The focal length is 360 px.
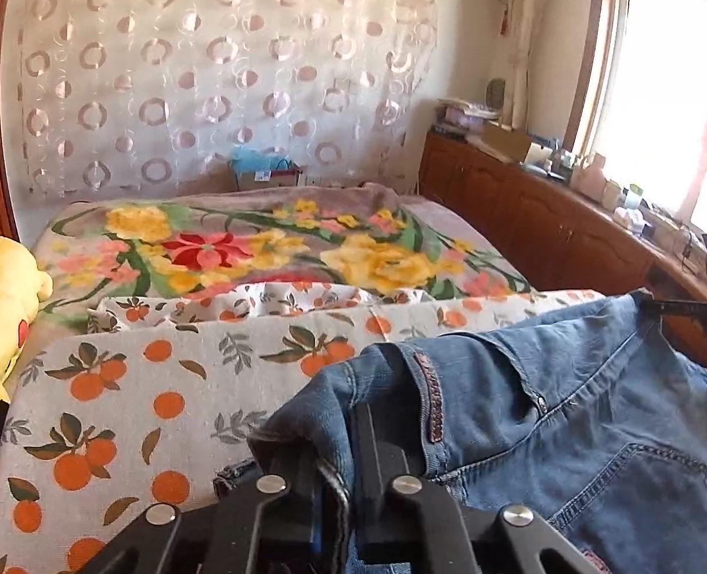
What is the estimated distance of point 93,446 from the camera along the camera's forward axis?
144 millimetres

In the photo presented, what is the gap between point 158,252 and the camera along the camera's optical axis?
75.6 cm

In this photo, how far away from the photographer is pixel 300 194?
3.899ft

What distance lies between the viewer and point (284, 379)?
0.216 metres

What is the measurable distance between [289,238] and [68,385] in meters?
0.785

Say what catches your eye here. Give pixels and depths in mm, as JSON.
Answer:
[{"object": "orange-print sheet", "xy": [145, 380], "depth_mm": 190}, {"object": "floral blanket", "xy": [262, 246], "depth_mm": 875}]

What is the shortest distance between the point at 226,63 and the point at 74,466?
177.3cm

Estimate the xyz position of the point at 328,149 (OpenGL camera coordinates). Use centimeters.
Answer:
(-12.7, 74.9, -184.0)

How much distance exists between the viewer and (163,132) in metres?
1.431

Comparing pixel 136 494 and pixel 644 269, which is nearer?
pixel 136 494

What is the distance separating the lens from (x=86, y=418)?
156 mm

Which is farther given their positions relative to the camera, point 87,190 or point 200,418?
point 87,190

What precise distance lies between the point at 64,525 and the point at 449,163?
2.111 meters

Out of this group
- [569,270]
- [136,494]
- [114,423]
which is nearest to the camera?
[136,494]

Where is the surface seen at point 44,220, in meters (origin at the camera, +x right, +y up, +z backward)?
(-1.582, 0.409, -1.316)

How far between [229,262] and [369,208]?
23.15 inches

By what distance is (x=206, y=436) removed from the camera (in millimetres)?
170

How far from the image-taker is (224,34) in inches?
50.98
